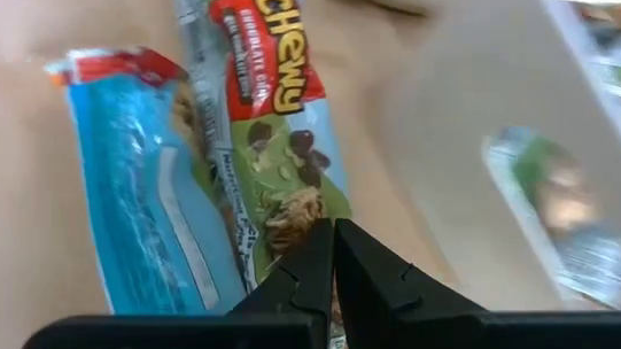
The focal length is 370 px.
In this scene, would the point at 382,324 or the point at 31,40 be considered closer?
the point at 382,324

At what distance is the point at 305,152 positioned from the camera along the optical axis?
10.2 centimetres

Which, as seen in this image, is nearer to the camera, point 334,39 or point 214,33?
point 214,33

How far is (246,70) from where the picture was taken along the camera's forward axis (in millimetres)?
100

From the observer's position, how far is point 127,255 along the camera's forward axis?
0.305ft

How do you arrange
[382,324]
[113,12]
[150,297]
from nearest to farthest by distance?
[382,324] < [150,297] < [113,12]

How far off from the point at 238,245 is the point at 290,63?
5.2cm

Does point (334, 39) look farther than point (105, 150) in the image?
Yes

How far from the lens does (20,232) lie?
101mm

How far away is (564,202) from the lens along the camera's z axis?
0.114 metres

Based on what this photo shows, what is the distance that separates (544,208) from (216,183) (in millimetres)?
97

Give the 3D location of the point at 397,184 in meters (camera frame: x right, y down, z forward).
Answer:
(0.031, 0.003, 0.136)

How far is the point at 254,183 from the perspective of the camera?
9.9 cm

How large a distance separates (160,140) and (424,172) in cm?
8.3

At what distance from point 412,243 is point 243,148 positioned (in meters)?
0.071

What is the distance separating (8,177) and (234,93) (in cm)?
6.8

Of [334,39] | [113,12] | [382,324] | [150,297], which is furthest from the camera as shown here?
[334,39]

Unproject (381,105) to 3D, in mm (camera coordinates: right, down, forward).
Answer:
(25, -25, 134)

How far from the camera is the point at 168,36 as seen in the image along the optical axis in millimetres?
122

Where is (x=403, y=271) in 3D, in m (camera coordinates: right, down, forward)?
(0.018, 0.019, 0.072)

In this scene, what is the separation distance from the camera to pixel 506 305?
0.396ft

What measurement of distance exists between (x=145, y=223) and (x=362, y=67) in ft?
0.305

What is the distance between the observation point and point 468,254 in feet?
0.410
